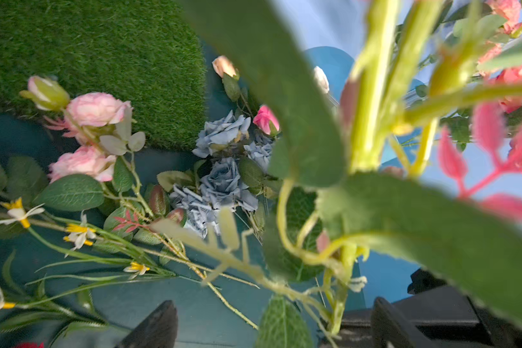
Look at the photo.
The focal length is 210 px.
1. how far to strafe and how far to raise or lower to aim at the pink rosebud at pixel column 86, row 161
In centimeters, please. Use a full sentence.
In the plane perpendicular to the gripper's axis, the tool must move to align with the pink rosebud at pixel column 86, row 161 by 19.4 cm left and 0.3 cm up.
2. Is the pink carnation at pixel column 95, row 109 less than 20 cm from the gripper's fingertips? (yes/no)
No.
3. distance from camera to the pink rosebud at pixel column 86, row 161 (centimeters)? Use a full sentence.
Relative to the camera, the pink rosebud at pixel column 86, row 161 sits at a depth of 22.3 cm.
